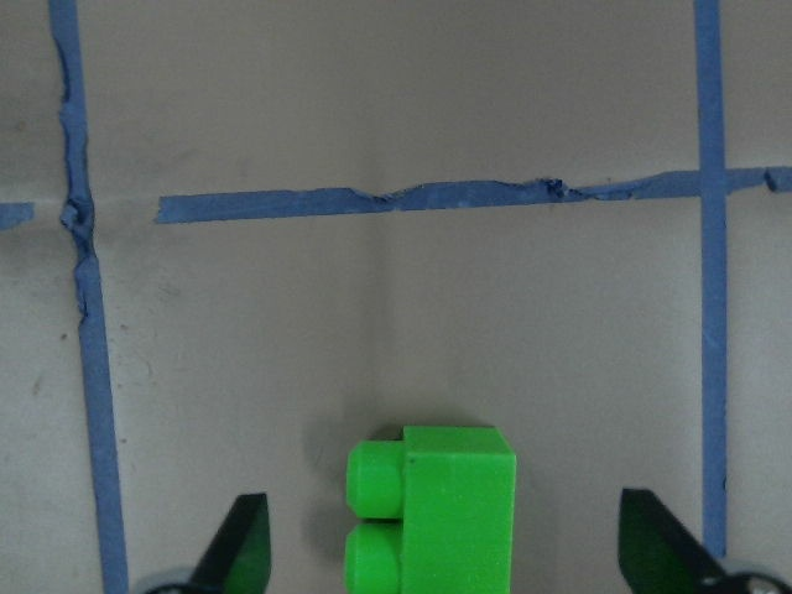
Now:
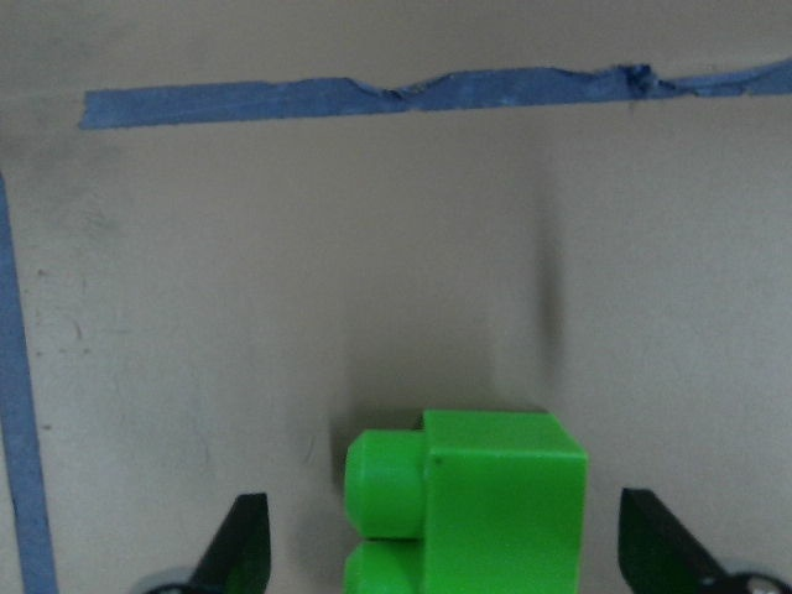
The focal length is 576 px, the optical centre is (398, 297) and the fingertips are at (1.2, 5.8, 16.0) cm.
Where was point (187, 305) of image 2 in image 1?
[230, 350]
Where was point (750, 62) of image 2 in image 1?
[635, 175]
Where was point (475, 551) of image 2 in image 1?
[438, 527]
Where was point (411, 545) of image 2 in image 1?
[394, 524]
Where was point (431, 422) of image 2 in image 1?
[407, 434]
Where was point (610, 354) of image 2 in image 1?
[539, 384]
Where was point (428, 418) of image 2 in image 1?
[406, 431]
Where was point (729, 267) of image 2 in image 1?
[625, 321]
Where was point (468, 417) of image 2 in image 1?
[435, 430]
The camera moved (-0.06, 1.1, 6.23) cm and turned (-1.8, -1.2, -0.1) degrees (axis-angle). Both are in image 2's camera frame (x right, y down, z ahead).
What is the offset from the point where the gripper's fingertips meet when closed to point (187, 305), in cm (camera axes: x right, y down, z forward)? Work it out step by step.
In image 1: (230, 350)
Lens distortion: small
With the camera's turn undone = (230, 350) rotated by (1.8, 1.2, 0.1) degrees = (243, 331)
Disparity in x = 243 − 187 = 56 px
Pixels from centre = 243 − 398 = -155 px
Depth = (focal length × move right − pixels from centre × move ahead) / disparity = (576 × (-0.06) − (-155) × 6.23) / 56 = (-34.56 − (-965.65)) / 56 = 931.09 / 56 = 16.6 cm
Right of the camera = (x − centre x) × depth / focal length = (187 − 398) × 16.6 / 576 = -6.1 cm
Down from the camera = (y − centre y) × depth / focal length = (305 − 297) × 16.6 / 576 = 0.2 cm
From the fingertips = (right, down, depth) − fingertips = (-6.1, 0.2, 16.6) − (1.2, 5.8, 16.0) = (-7.3, -5.6, 0.6) cm
Would the fingertips close on that exact spot? no
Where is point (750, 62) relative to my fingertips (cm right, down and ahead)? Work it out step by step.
In image 1: (635, 175)
Lens distortion: small
With the camera's turn undone = (635, 175) rotated by (1.8, 1.2, 0.1) degrees = (651, 155)
Disparity in x = 651 − 750 = -99 px
Pixels from centre = 651 − 398 = 253 px
Depth = (focal length × move right − pixels from centre × move ahead) / disparity = (576 × (-0.06) − 253 × 6.23) / (-99) = (-34.56 − 1576.19) / (-99) = -1610.75 / (-99) = 16.3 cm
Right of the camera = (x − centre x) × depth / focal length = (750 − 398) × 16.3 / 576 = 10.0 cm
Down from the camera = (y − centre y) × depth / focal length = (62 − 297) × 16.3 / 576 = -6.7 cm
From the fingertips = (right, down, depth) − fingertips = (10.0, -6.7, 16.3) − (1.2, 5.8, 16.0) = (8.8, -12.5, 0.3) cm
Would the fingertips close on that exact spot? no
